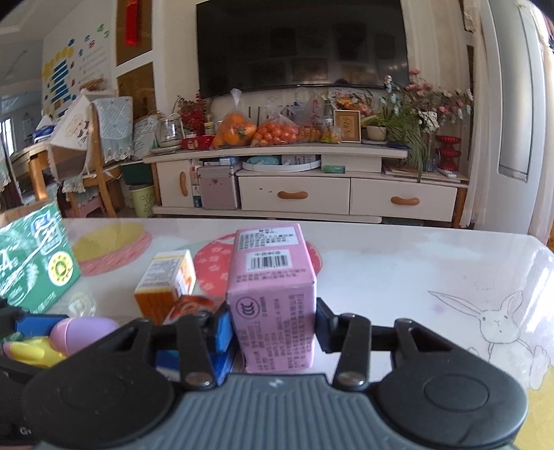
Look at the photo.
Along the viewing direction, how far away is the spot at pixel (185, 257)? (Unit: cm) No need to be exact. 23
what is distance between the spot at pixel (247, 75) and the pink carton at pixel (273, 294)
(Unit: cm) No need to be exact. 144
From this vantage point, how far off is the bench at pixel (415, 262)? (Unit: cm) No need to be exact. 25
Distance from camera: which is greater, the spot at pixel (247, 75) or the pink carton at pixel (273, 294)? spot at pixel (247, 75)
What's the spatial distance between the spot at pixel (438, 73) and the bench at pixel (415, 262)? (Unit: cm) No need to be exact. 138
